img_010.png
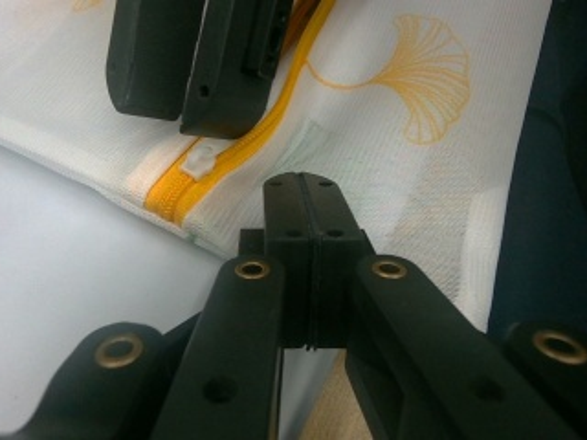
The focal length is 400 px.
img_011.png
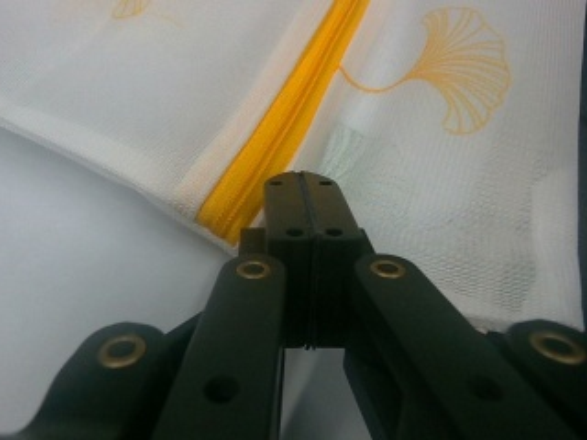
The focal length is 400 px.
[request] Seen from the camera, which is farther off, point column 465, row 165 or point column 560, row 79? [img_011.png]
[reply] point column 560, row 79
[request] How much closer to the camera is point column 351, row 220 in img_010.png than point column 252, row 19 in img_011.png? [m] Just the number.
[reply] 0.056
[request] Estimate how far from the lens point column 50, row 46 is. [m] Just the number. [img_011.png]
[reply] 0.126
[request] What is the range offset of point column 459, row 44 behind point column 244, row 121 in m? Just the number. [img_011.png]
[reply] 0.027
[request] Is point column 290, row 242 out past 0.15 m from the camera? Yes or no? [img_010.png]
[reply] no
